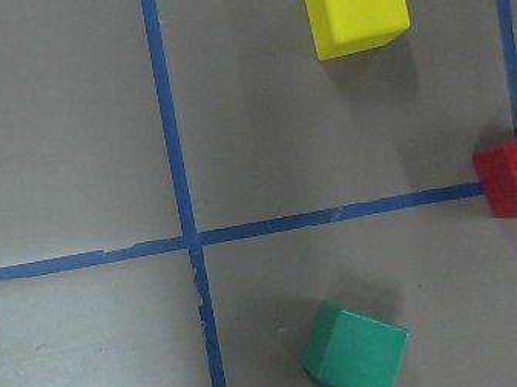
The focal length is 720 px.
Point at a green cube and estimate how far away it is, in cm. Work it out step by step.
Position in the image: (356, 350)
Edge pixels: (312, 338), (399, 367)
Size in the image = √((399 − 312)² + (367 − 338)²) = 92 px
Physical size ≈ 5.9 cm
Distance = focal length × physical size / size in the image = 720 × 5.9 / 92 = 46.2 cm
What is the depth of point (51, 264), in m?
0.50
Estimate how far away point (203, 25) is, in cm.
48.5
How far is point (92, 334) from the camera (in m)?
0.51
